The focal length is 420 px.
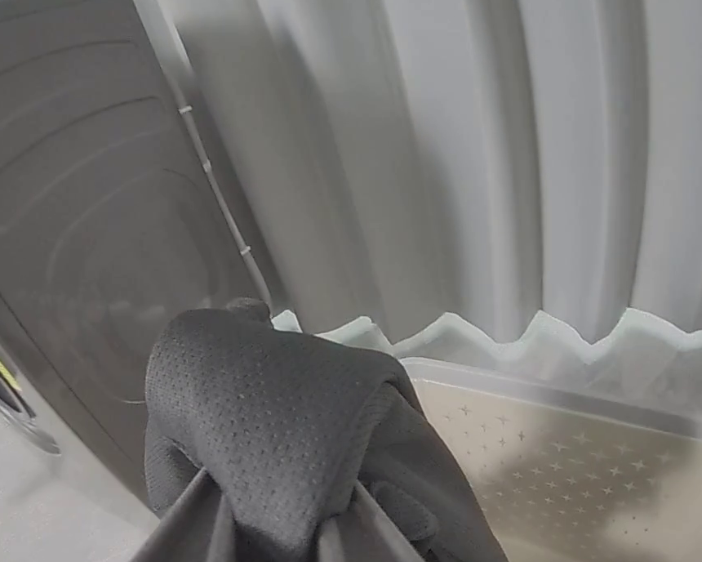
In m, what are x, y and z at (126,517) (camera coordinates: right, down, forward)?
(-0.402, 0.463, 0.681)

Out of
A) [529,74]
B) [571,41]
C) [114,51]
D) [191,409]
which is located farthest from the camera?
[529,74]

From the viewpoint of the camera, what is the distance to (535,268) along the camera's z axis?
0.814 m

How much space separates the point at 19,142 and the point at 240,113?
447 mm

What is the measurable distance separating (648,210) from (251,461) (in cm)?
80.2

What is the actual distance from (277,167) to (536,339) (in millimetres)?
641

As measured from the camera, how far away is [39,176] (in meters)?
0.356

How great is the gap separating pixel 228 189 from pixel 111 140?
357 millimetres

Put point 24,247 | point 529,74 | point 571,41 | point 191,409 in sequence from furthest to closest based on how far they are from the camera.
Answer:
point 529,74 → point 571,41 → point 24,247 → point 191,409

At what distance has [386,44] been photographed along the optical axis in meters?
0.646

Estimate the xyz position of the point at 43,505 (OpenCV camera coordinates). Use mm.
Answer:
(-677, 548, 764)

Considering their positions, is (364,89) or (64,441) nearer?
(64,441)

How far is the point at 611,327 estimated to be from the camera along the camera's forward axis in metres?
0.797

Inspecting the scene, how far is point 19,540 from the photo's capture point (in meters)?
0.686

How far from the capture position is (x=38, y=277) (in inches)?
14.24

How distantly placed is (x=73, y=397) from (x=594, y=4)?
80.5 centimetres

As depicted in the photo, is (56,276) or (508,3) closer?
(56,276)

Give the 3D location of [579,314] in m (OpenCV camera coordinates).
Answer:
(0.452, 0.071, 0.813)

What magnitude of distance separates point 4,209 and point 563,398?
0.570 meters

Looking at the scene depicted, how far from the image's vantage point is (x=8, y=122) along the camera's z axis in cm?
31.8

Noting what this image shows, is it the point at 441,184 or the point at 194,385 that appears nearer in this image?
the point at 194,385

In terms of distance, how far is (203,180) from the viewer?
602mm

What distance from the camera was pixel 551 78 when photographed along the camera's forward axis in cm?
58.4
